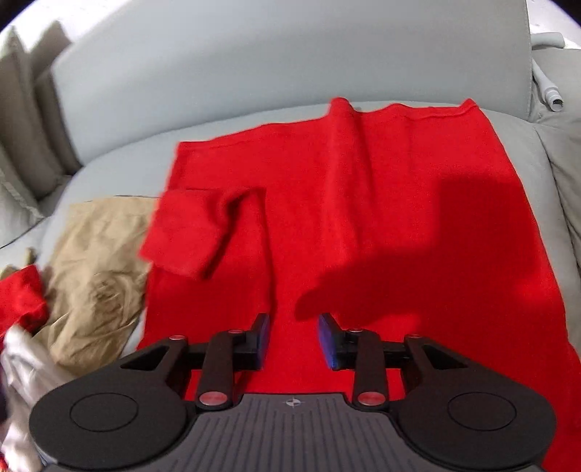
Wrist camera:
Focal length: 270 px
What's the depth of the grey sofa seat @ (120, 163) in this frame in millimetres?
~376 mm
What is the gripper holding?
Nothing that can be seen
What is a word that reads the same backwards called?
A palindrome
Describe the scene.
A large piece of red fabric is spread out over a pale grey, padded surface that looks like a sofa, with part of it folded over. More cloth in tan, red and white lies at the left edge. The black jaws of a gripper reach in from the bottom.
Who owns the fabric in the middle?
The photo can't show who owns it.
